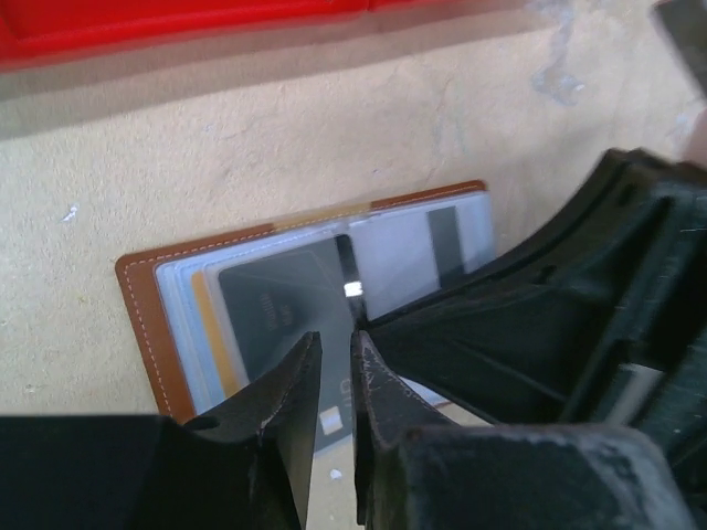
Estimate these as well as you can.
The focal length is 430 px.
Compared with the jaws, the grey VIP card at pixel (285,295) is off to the left.
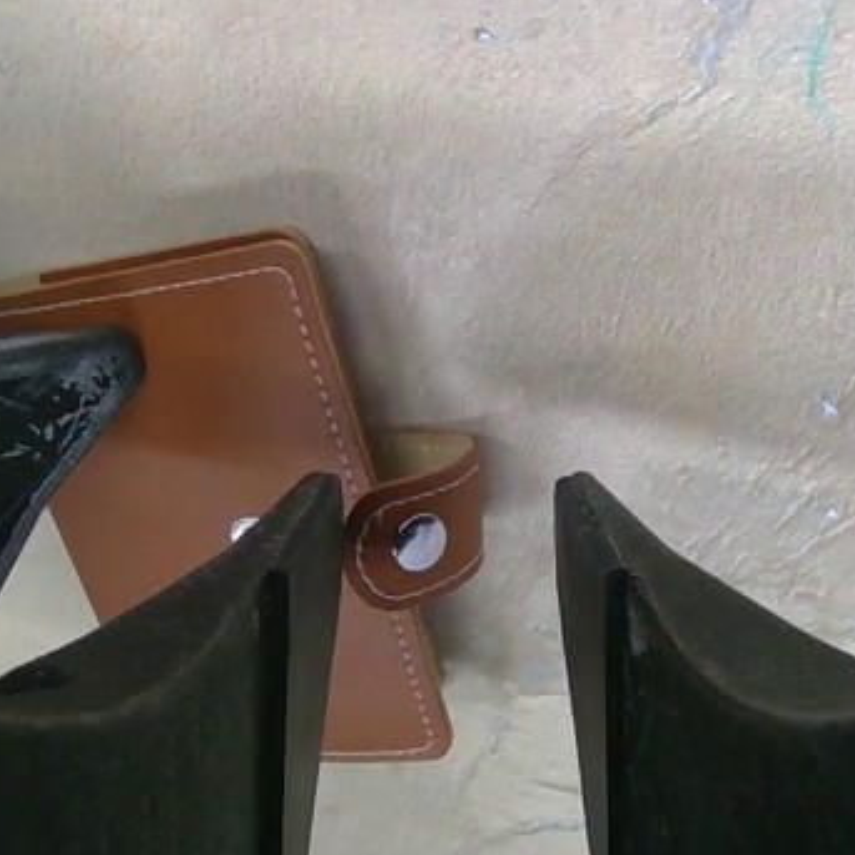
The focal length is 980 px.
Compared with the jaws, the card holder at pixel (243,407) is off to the left.
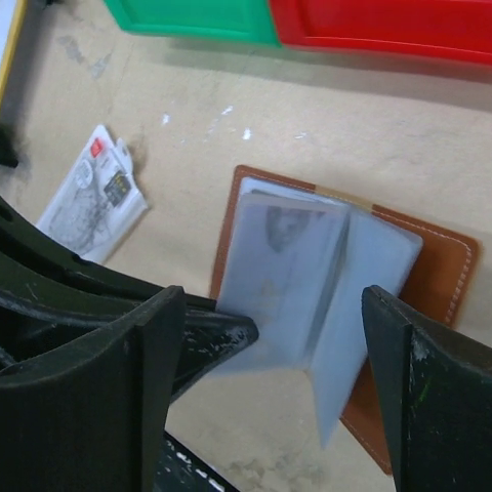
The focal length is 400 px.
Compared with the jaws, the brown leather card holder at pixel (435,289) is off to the right.
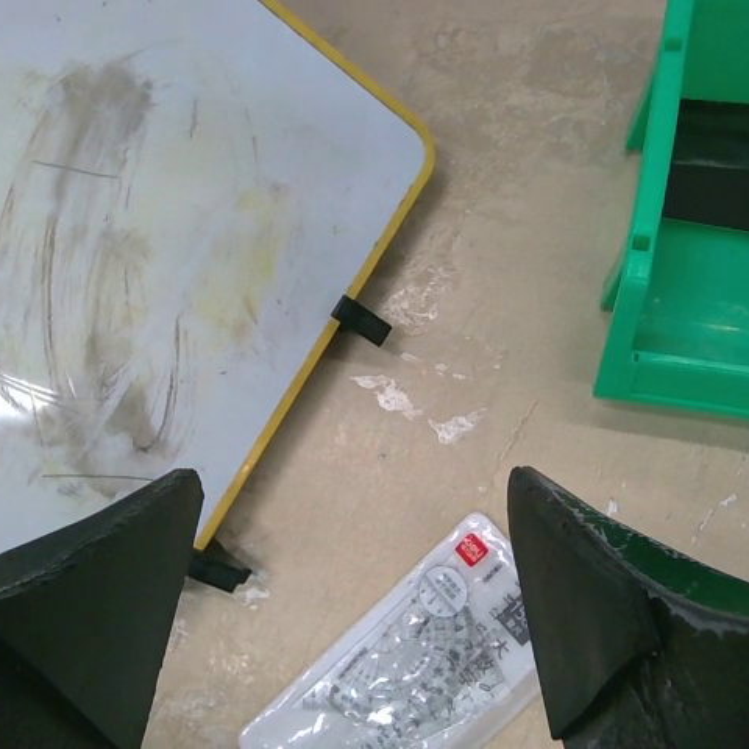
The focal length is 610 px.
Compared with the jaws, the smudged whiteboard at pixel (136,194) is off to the left.
